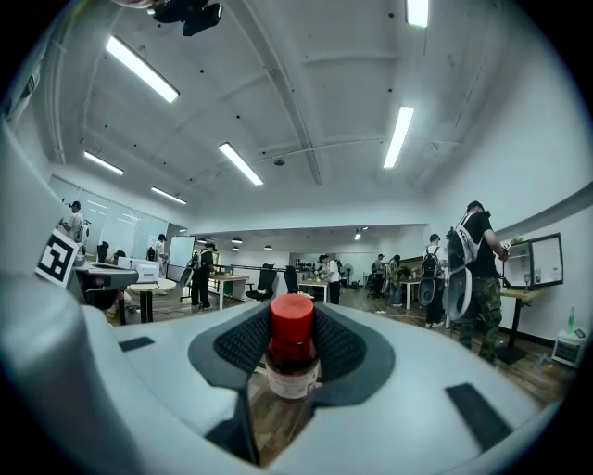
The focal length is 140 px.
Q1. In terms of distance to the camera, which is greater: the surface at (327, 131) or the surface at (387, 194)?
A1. I think the surface at (387, 194).

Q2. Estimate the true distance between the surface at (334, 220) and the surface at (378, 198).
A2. My estimate is 1.27 meters.

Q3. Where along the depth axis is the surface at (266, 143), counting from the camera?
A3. Roughly 2.66 meters.

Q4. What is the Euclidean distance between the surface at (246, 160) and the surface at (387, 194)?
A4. Roughly 3.67 meters.

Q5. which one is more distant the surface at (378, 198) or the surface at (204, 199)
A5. Probably the surface at (204, 199).

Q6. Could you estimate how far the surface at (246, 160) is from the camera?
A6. The depth is 3.20 meters.

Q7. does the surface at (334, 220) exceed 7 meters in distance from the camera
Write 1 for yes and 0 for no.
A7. 0

